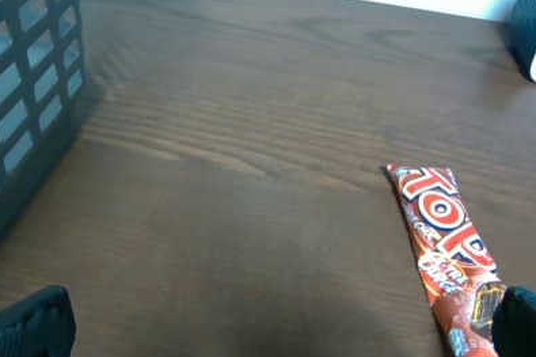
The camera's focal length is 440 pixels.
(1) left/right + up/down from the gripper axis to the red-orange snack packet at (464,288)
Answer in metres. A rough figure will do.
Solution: The gripper should go 0.10 metres to the right and 0.10 metres down.
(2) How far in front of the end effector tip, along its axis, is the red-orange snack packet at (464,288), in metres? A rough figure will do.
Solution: Close to 0.12 metres.
